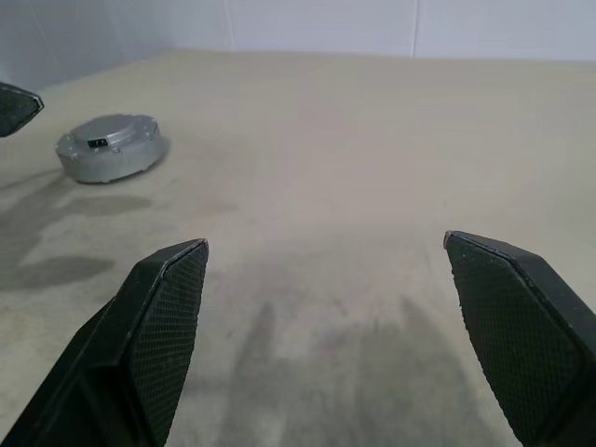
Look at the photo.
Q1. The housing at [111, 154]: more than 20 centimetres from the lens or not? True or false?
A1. True

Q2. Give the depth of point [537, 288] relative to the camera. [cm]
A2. ~6.7 centimetres

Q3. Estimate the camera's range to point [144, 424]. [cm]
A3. ~6.4 centimetres

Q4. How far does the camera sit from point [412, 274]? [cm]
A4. ~19.9 centimetres

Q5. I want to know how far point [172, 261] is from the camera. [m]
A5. ~0.082 metres

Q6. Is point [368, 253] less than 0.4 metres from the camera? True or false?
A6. True

